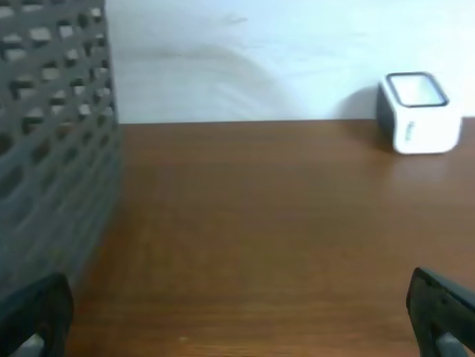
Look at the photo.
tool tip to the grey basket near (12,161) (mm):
170
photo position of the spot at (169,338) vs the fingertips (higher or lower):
lower
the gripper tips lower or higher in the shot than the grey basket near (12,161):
lower
